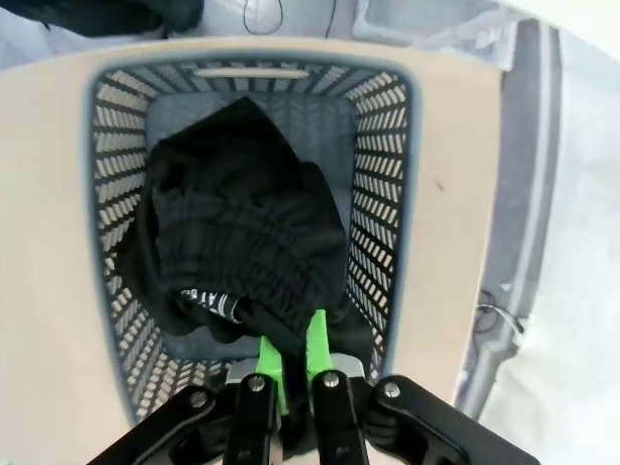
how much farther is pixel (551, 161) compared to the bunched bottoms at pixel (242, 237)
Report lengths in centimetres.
119.9
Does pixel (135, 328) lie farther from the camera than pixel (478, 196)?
no
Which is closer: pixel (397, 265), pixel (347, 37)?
pixel (397, 265)
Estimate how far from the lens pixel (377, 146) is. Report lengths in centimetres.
28.8
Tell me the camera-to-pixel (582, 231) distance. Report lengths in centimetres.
118.1
